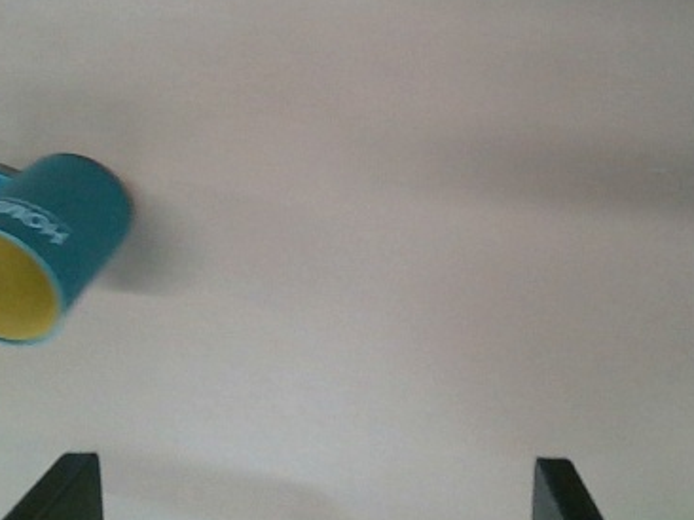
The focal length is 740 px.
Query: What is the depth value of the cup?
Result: Around 0.404 meters
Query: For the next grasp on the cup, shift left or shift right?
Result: Left
